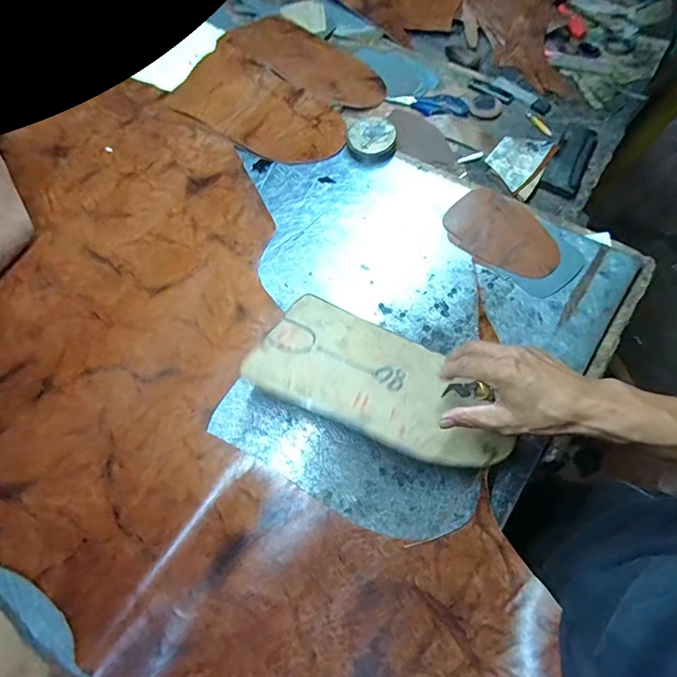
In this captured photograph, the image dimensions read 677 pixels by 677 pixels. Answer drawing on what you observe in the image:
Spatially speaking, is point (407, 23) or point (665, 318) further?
point (665, 318)

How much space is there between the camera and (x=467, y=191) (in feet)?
2.05

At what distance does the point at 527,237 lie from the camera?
0.58m

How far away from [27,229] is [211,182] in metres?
0.25

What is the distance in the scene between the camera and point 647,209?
1.66m

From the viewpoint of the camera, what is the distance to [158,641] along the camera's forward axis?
0.40 meters

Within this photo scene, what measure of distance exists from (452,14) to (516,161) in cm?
40.3

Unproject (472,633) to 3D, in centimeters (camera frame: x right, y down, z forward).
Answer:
(12.8, 28.1, 40.1)

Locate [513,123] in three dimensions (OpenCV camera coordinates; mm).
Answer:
(300, -367, 718)

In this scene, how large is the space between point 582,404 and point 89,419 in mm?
532

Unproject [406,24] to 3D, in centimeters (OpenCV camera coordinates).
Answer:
(13.3, -61.9, 83.0)

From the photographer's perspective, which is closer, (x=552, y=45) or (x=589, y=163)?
(x=589, y=163)

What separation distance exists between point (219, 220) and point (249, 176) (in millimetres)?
98

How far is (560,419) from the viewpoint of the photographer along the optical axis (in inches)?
14.18

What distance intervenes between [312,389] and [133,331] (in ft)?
0.87

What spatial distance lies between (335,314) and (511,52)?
661 mm

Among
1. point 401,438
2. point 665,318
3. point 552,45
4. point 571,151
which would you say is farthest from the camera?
point 665,318

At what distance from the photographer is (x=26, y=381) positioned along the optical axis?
20.84 inches

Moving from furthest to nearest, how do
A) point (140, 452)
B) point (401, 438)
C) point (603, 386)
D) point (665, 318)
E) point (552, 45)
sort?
point (665, 318)
point (552, 45)
point (140, 452)
point (401, 438)
point (603, 386)

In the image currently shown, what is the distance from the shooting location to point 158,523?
1.457 feet

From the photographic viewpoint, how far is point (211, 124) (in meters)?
0.69

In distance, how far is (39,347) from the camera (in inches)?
21.53

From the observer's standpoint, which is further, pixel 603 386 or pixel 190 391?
pixel 190 391
